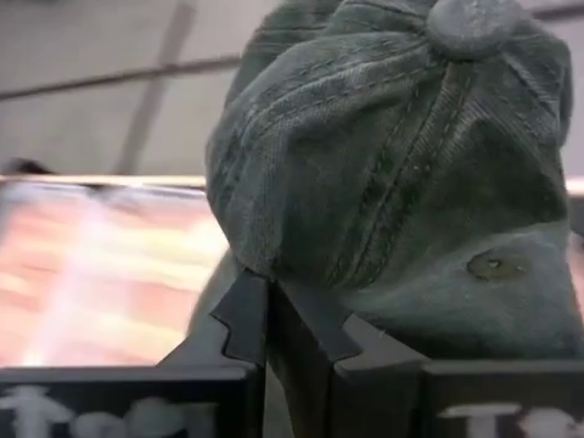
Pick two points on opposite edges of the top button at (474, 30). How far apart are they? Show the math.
Physical size ~ 2.2 cm
Endpoints: (426, 30), (515, 30)
Size in pixels = 515 - 426 = 89 px
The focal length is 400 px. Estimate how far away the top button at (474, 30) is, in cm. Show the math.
Depth = focal length * physical size / size in pixels = 400 * 2.2 / 89 = 9.9 cm
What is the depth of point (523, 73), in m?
0.102
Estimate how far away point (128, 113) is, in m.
2.225
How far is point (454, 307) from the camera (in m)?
0.103
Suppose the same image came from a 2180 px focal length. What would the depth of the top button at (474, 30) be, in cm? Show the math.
Depth = focal length * physical size / size in pixels = 2180 * 2.2 / 89 = 53.9 cm
